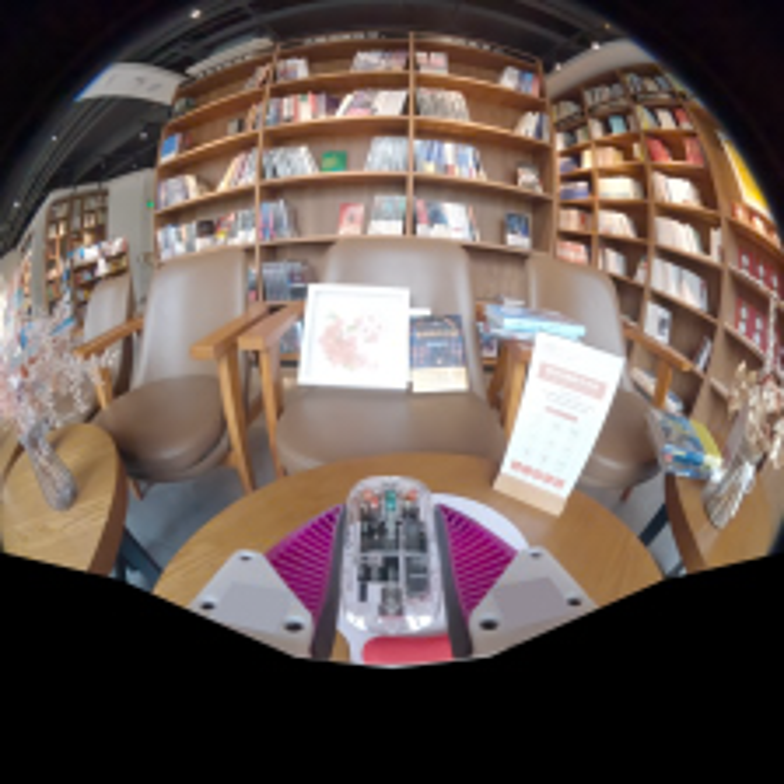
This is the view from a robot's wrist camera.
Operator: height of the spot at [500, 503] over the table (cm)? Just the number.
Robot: 0.0
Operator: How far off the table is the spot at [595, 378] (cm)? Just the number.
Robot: 19.1
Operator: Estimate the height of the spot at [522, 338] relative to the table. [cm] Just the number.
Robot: 11.7
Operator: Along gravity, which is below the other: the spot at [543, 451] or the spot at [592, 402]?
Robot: spot at [543, 451]
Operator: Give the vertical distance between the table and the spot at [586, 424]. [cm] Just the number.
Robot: 13.5
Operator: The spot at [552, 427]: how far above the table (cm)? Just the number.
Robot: 11.5
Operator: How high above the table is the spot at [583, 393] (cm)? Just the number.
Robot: 16.9
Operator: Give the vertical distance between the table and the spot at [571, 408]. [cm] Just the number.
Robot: 14.6
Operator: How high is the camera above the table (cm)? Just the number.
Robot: 30.0
